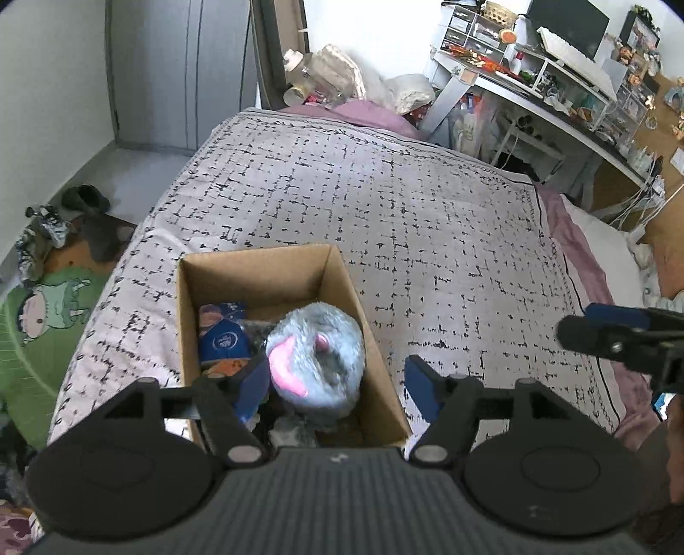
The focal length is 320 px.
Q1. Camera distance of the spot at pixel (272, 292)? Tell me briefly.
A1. The spot at pixel (272, 292) sits 0.332 meters from the camera.

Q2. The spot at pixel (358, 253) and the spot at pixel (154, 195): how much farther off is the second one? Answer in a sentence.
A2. The difference in camera distance, the spot at pixel (154, 195) minus the spot at pixel (358, 253), is 0.673 meters.

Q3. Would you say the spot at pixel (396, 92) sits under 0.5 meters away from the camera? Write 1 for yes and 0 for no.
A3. 0

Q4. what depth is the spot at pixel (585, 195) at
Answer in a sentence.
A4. From the lens, the spot at pixel (585, 195) is about 1.128 meters away.

